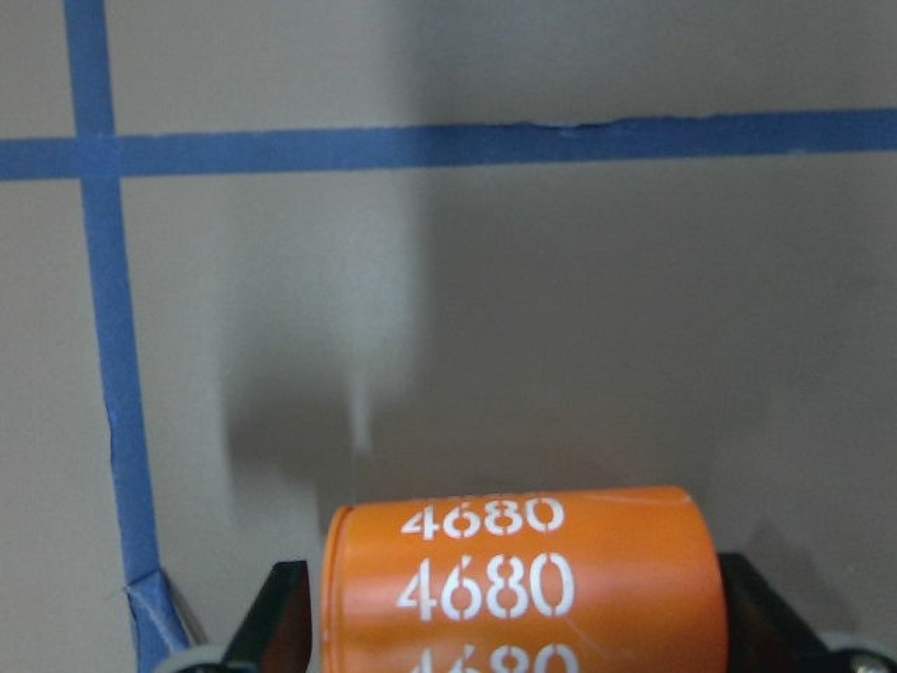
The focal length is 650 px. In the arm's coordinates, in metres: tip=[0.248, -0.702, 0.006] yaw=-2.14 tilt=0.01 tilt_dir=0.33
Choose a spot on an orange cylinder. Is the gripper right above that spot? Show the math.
Orange cylinder: at (517, 590)
Going straight down, the gripper lands at: (502, 572)
Gap right in the image ≈ 0.001 m
Gap up in the image ≈ 0.012 m, ignoring height (the point only appears below the landing spot because of the viewpoint)
Image right, in the arm's axes = (cos(yaw), sin(yaw)) = (cos(-2.14), sin(-2.14)) = (-0.539, -0.842)
Image up, in the arm's axes = (-sin(yaw), cos(yaw)) = (0.842, -0.539)
Move = gap right · image right + gap up · image up = 0.001 · (-0.539, -0.842) + 0.012 · (0.842, -0.539) = (0.010, -0.007) m
Target = tip + move = (0.248, -0.702) + (0.010, -0.007) = (0.258, -0.709) m
Length of the move = √(0.010² + (-0.007)²) = 0.012 m
Lined up (within 0.02 m)? 0.012 < 0.02, so yes
